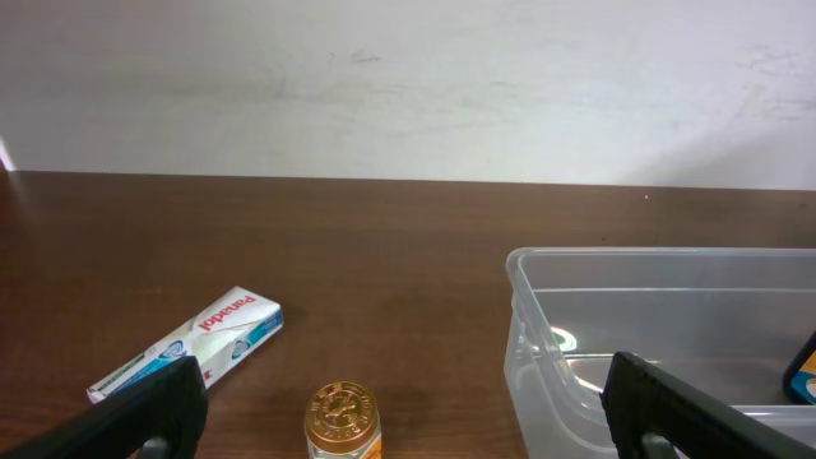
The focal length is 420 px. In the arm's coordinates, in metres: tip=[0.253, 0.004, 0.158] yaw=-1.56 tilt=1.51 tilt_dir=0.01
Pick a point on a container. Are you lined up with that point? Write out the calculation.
Container: at (706, 310)
Going straight down, the gripper lands: below the picture
Offset right in the picture: about 0.233 m
Offset up in the picture: about 0.177 m
Picture right, in the arm's axes = (cos(yaw), sin(yaw)) = (cos(-1.56), sin(-1.56)) = (0.011, -1.000)
Picture up, in the arm's axes = (-sin(yaw), cos(yaw)) = (1.000, 0.011)
Move = offset right * picture right + offset up * picture up = 0.233 * (0.011, -1.000) + 0.177 * (1.000, 0.011) = (0.180, -0.231) m
Goal = tip + move = (0.253, 0.004) + (0.180, -0.231) = (0.433, -0.227) m
Distance to move = sqrt(0.180^2 + (-0.231)^2) = 0.293 m
Lined up (within 0.02 m)? 0.293 >= 0.02, so no
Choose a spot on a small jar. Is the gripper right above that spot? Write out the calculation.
Small jar: at (344, 434)
Going straight down, the gripper lands: below the picture
Offset right in the picture: about -0.028 m
Offset up in the picture: about 0.068 m
Picture right, in the arm's axes = (cos(yaw), sin(yaw)) = (cos(-1.56), sin(-1.56)) = (0.011, -1.000)
Picture up, in the arm's axes = (-sin(yaw), cos(yaw)) = (1.000, 0.011)
Move = offset right * picture right + offset up * picture up = -0.028 * (0.011, -1.000) + 0.068 * (1.000, 0.011) = (0.068, 0.029) m
Goal = tip + move = (0.253, 0.004) + (0.068, 0.029) = (0.321, 0.033) m
Distance to move = sqrt(0.068^2 + 0.029^2) = 0.074 m
Lined up (within 0.02 m)? 0.074 >= 0.02, so no
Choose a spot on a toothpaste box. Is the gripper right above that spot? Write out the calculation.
Toothpaste box: at (236, 324)
Going straight down, the gripper lands: below the picture
Offset right in the picture: about -0.125 m
Offset up in the picture: about 0.170 m
Picture right, in the arm's axes = (cos(yaw), sin(yaw)) = (cos(-1.56), sin(-1.56)) = (0.011, -1.000)
Picture up, in the arm's axes = (-sin(yaw), cos(yaw)) = (1.000, 0.011)
Move = offset right * picture right + offset up * picture up = -0.125 * (0.011, -1.000) + 0.170 * (1.000, 0.011) = (0.169, 0.127) m
Goal = tip + move = (0.253, 0.004) + (0.169, 0.127) = (0.422, 0.131) m
Distance to move = sqrt(0.169^2 + 0.127^2) = 0.211 m
Lined up (within 0.02 m)? 0.211 >= 0.02, so no
